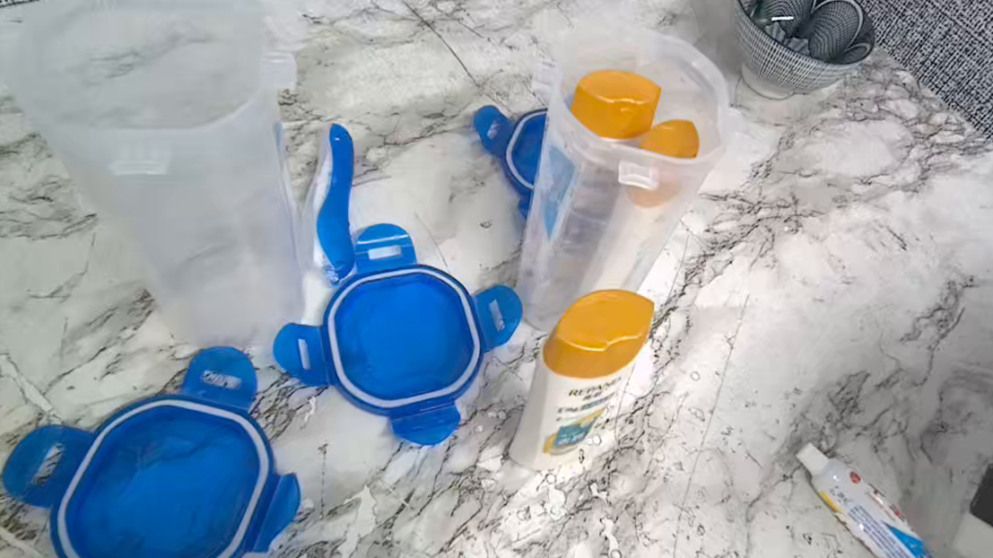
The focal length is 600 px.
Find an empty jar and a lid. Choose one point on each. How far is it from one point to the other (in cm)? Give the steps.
Empty jar: pixel (163, 161), depth ≈ 19.1 cm
Lid: pixel (163, 497), depth ≈ 26.1 cm
Gap across the image ≈ 12.6 cm
Depth gap = 26.1 − 19.1 = 7.0 cm
Total distance = √(gap across the image² + depth gap²) = √(12.6² + 7.0²) = 14.4 cm
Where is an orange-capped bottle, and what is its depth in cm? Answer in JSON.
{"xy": [616, 102], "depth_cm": 26.5}
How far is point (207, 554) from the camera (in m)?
0.252
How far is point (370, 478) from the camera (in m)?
0.284
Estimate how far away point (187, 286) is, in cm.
25.4
